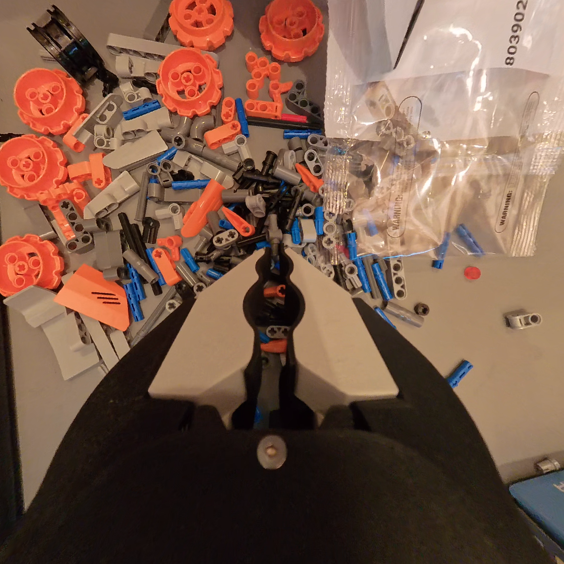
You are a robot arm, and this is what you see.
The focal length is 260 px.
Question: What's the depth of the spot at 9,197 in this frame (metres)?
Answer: Somewhere near 0.157 m.

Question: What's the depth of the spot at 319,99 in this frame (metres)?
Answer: Somewhere near 0.165 m.

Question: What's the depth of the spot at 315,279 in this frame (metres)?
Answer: Somewhere near 0.106 m.

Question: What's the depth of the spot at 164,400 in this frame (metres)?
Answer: Somewhere near 0.062 m.

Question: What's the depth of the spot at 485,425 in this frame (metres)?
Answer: Somewhere near 0.164 m.

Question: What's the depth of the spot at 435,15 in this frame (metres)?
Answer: Somewhere near 0.108 m.

